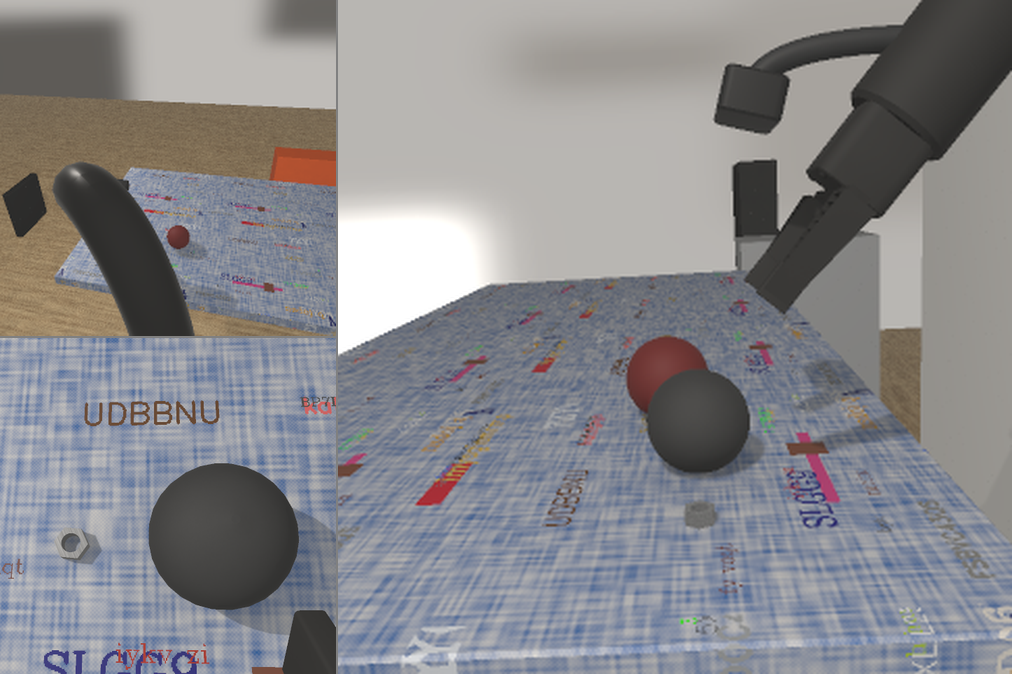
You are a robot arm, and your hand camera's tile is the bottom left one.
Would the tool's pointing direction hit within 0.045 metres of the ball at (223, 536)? Yes
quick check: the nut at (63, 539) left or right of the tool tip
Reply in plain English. The nut at (63, 539)? left.
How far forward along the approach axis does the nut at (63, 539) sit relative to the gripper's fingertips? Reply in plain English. It's 0.115 metres.
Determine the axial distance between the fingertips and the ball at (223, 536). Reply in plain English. Something like 0.061 metres.
